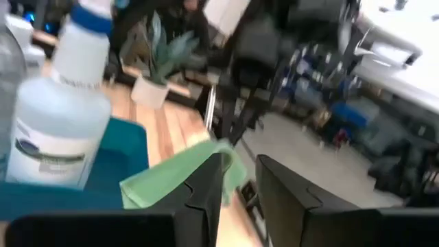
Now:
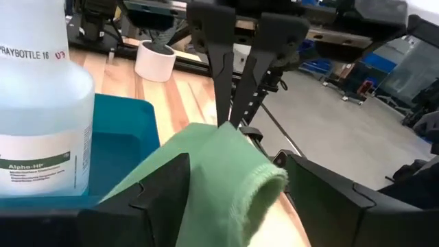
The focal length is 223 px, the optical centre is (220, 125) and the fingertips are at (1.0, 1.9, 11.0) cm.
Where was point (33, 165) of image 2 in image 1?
[58, 161]
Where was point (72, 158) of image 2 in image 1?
[84, 161]
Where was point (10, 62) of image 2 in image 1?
[68, 89]
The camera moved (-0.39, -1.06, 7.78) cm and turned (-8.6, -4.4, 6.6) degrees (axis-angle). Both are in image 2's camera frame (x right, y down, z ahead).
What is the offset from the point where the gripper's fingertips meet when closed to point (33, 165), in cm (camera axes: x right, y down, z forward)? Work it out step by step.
Match in image 1: (58, 161)
Lens distortion: small
With the camera's turn undone = (58, 161) rotated by (8.6, 4.4, -6.6) degrees = (88, 142)
Shift in x = 88 − 33 = 55 px
Pixels from centre = 88 − 220 = -132 px
Depth = (focal length × move right − pixels from centre × move ahead) / shift = (223 × (-0.39) − (-132) × 7.78) / 55 = (-86.97 − (-1026.96)) / 55 = 939.99 / 55 = 17.1 cm
Right of the camera ≈ -14.6 cm
Down from the camera ≈ 3.1 cm
Offset = (right, down, depth) − fingertips = (-14.6, 3.1, 17.1) − (1.0, 1.9, 11.0) = (-15.6, 1.2, 6.1) cm
Would the fingertips close on that exact spot? no
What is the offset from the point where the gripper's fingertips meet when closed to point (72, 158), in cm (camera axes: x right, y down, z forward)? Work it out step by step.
Match in image 1: (84, 161)
Lens distortion: small
With the camera's turn undone = (84, 161) rotated by (8.6, 4.4, -6.6) degrees = (111, 140)
Shift in x = 111 − 72 = 39 px
Pixels from centre = 111 − 220 = -109 px
Depth = (focal length × move right − pixels from centre × move ahead) / shift = (223 × (-0.39) − (-109) × 7.78) / 39 = (-86.97 − (-848.02)) / 39 = 761.05 / 39 = 19.5 cm
Right of the camera ≈ -13.2 cm
Down from the camera ≈ 2.9 cm
Offset = (right, down, depth) − fingertips = (-13.2, 2.9, 19.5) − (1.0, 1.9, 11.0) = (-14.2, 1.0, 8.5) cm
Would the fingertips close on that exact spot? no
